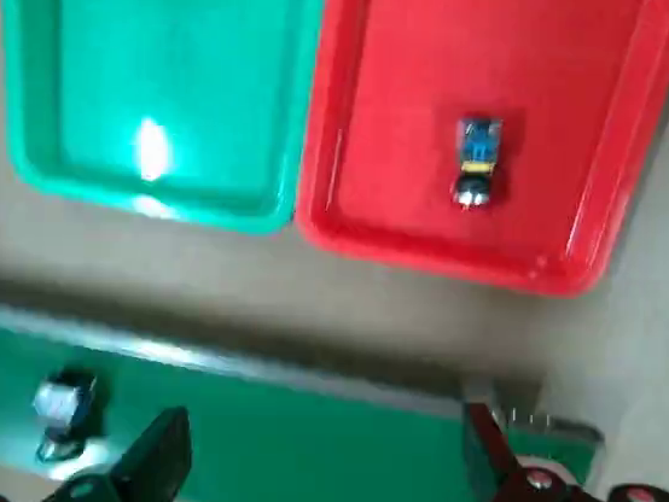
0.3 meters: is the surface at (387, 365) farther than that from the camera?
Yes.
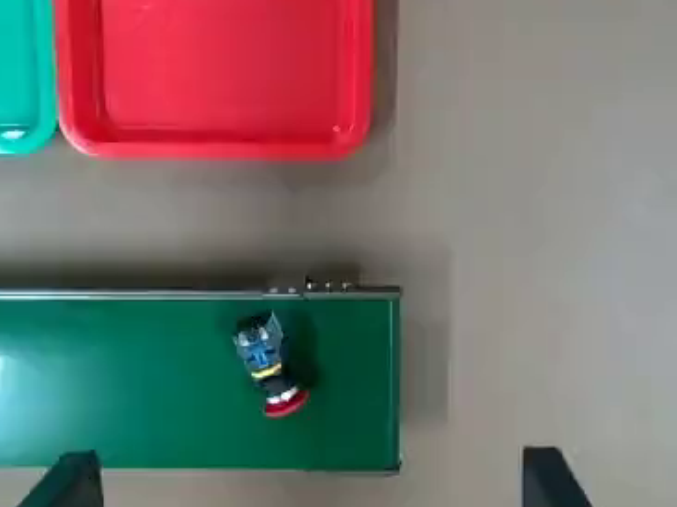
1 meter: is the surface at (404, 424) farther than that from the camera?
No.
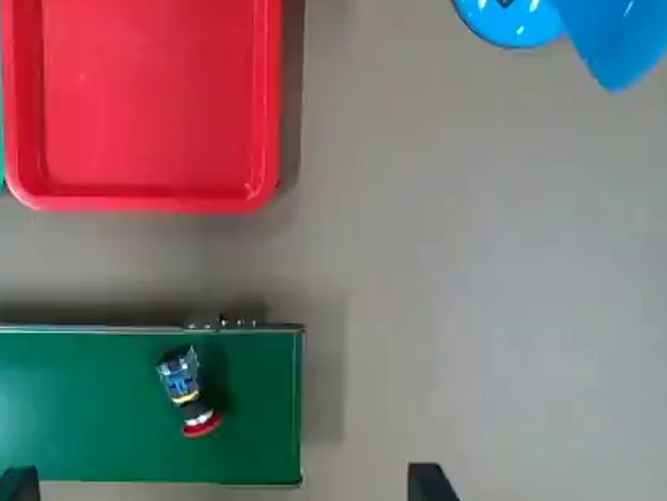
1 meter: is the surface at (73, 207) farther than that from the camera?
No.
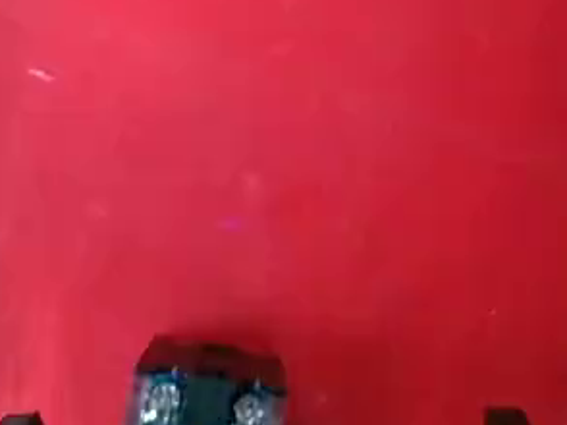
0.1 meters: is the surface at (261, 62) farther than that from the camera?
Yes.
